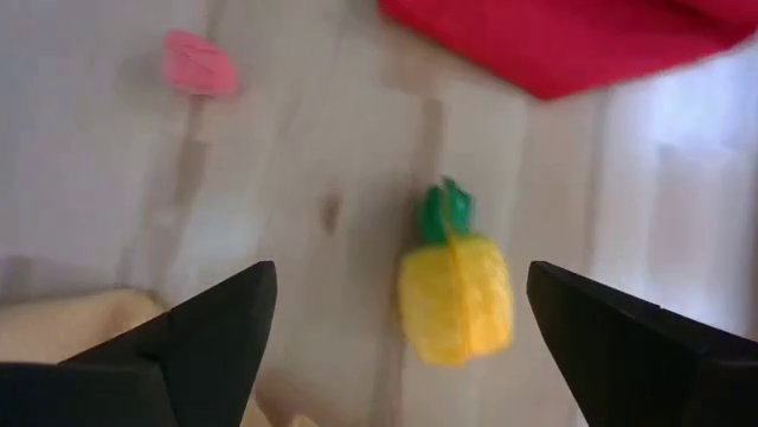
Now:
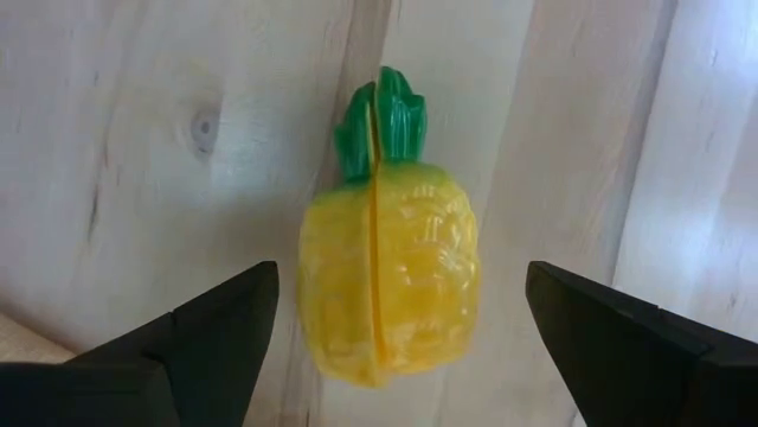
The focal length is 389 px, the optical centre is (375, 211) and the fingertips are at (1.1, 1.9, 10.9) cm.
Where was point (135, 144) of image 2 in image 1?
[288, 219]
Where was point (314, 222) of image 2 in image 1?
[411, 264]
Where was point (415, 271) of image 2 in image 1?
[483, 292]
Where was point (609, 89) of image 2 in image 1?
[571, 181]
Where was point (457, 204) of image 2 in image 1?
[497, 254]
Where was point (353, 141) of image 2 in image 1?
[433, 220]
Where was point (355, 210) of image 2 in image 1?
[444, 259]
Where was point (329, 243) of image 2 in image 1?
[424, 277]
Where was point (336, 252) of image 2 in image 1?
[430, 281]
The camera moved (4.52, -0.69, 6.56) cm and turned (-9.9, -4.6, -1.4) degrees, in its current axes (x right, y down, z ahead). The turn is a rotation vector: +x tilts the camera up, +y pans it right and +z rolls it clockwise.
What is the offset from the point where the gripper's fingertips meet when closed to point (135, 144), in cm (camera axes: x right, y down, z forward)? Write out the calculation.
In image 1: (288, 219)
Lens distortion: small
Corrected for the turn = (288, 219) rotated by (9.9, 4.6, 1.4) degrees = (320, 150)
Shift in x = 320 - 135 = 185 px
Pixels from centre = 320 - 375 = -55 px
Depth = (focal length * move right - pixels from centre * move ahead) / shift = (389 * 4.52 - (-55) * 6.56) / 185 = (1758.28 - (-360.8)) / 185 = 2119.08 / 185 = 11.5 cm
Right of the camera = (x - centre x) * depth / focal length = (135 - 375) * 11.5 / 389 = -7.1 cm
Down from the camera = (y - centre y) * depth / focal length = (144 - 211) * 11.5 / 389 = -2.0 cm
From the fingertips = (right, down, depth) - fingertips = (-7.1, -2.0, 11.5) - (1.1, 1.9, 10.9) = (-8.2, -3.9, 0.6) cm
Between the fingers? no
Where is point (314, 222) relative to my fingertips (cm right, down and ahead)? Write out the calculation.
In image 1: (411, 264)
Lens distortion: small
Corrected for the turn = (411, 264) rotated by (9.9, 4.6, 1.4) degrees = (442, 198)
Shift in x = 442 - 314 = 128 px
Pixels from centre = 442 - 375 = 67 px
Depth = (focal length * move right - pixels from centre * move ahead) / shift = (389 * 4.52 - 67 * 6.56) / 128 = (1758.28 - 439.52) / 128 = 1318.76 / 128 = 10.3 cm
Right of the camera = (x - centre x) * depth / focal length = (314 - 375) * 10.3 / 389 = -1.6 cm
Down from the camera = (y - centre y) * depth / focal length = (222 - 211) * 10.3 / 389 = 0.3 cm
From the fingertips = (right, down, depth) - fingertips = (-1.6, 0.3, 10.3) - (1.1, 1.9, 10.9) = (-2.7, -1.6, -0.6) cm
Between the fingers? maybe
